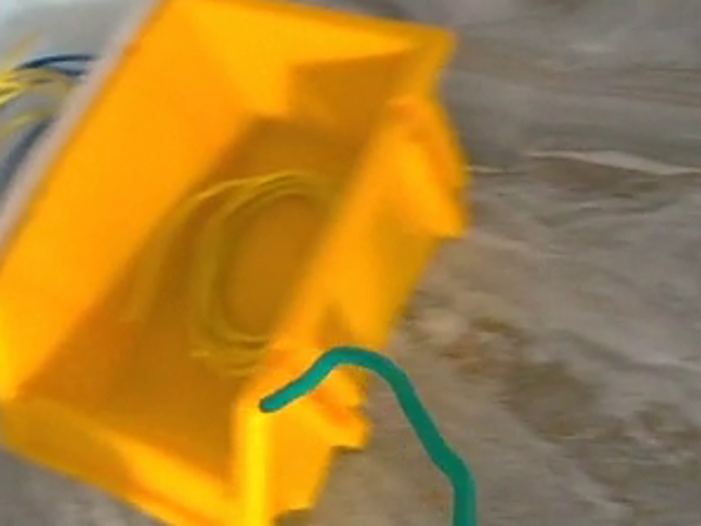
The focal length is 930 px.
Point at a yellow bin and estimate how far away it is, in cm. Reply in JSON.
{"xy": [241, 213], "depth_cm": 38.1}
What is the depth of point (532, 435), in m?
0.320
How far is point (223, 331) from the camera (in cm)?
35.9
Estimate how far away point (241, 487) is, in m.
0.278
